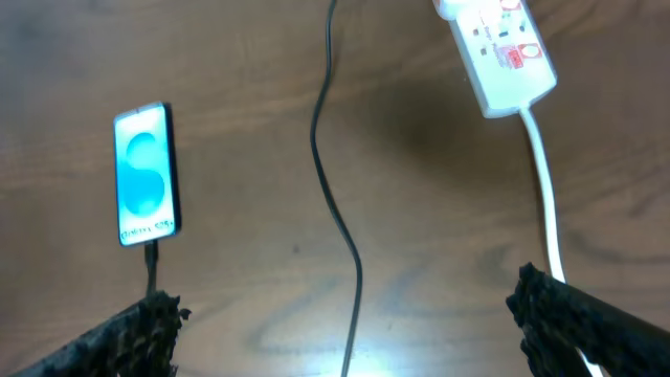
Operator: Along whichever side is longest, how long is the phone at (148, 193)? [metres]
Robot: Looks like 0.16 m.
